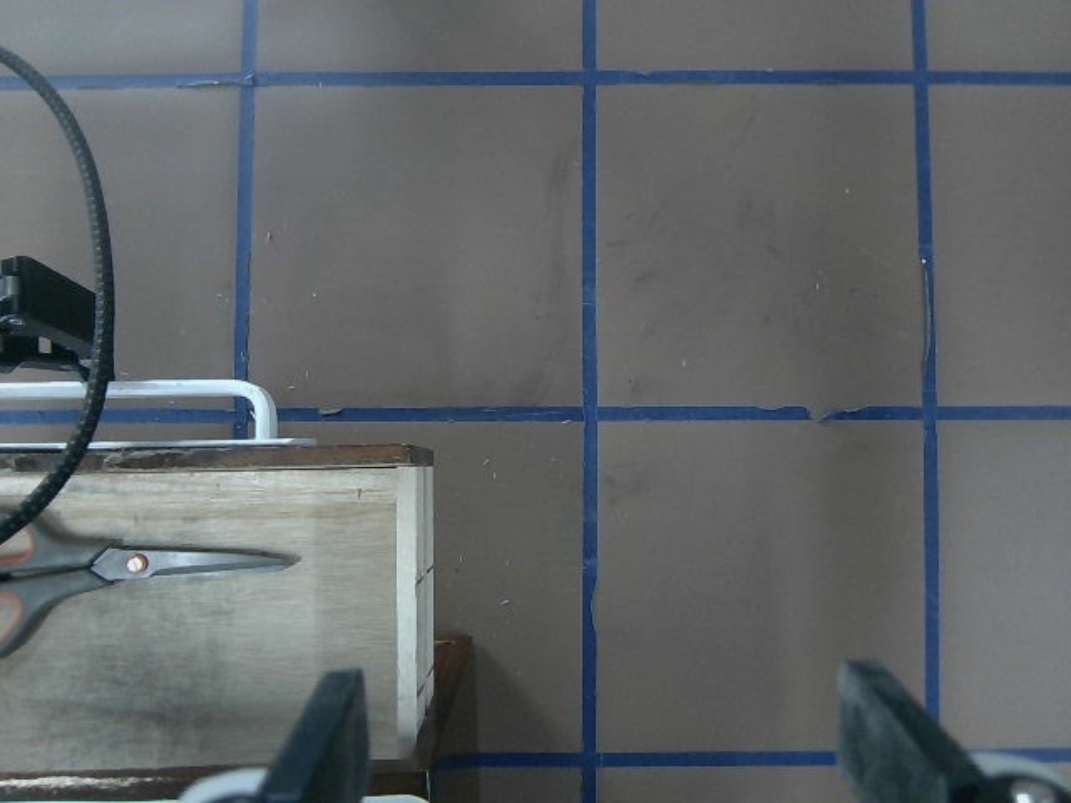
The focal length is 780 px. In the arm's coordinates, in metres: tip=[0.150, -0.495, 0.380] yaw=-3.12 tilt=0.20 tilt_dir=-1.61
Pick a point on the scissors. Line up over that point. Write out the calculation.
Scissors: at (46, 567)
Going straight down, the gripper lands at: (556, 540)
Gap right in the picture ≈ -0.229 m
Gap up in the picture ≈ 0.008 m (as if seen from straight overhead; perspective puts the point's pixel below the landing spot)
Picture right, in the arm's axes = (cos(yaw), sin(yaw)) = (cos(-3.12), sin(-3.12)) = (-1.000, -0.022)
Picture up, in the arm's axes = (-sin(yaw), cos(yaw)) = (0.022, -1.000)
Move = gap right × picture right + gap up × picture up = -0.229 × (-1.000, -0.022) + 0.008 × (0.022, -1.000) = (0.229, -0.003) m
Target = tip + move = (0.150, -0.495) + (0.229, -0.003) = (0.379, -0.498) m
Distance to move = √(0.229² + (-0.003)²) = 0.229 m
Lined up before moving (within 0.02 m)? 0.229 ≥ 0.02, so no
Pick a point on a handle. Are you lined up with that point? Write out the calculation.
Handle: at (27, 598)
Going straight down, the gripper lands at: (556, 540)
Gap right in the picture ≈ -0.232 m
Gap up in the picture ≈ -0.004 m
Picture right, in the arm's axes = (cos(yaw), sin(yaw)) = (cos(-3.12), sin(-3.12)) = (-1.000, -0.022)
Picture up, in the arm's axes = (-sin(yaw), cos(yaw)) = (0.022, -1.000)
Move = gap right × picture right + gap up × picture up = -0.232 × (-1.000, -0.022) + (-0.004) × (0.022, -1.000) = (0.232, 0.009) m
Target = tip + move = (0.150, -0.495) + (0.232, 0.009) = (0.382, -0.486) m
Distance to move = √(0.232² + 0.009²) = 0.232 m
Lined up (within 0.02 m)? 0.232 ≥ 0.02, so no
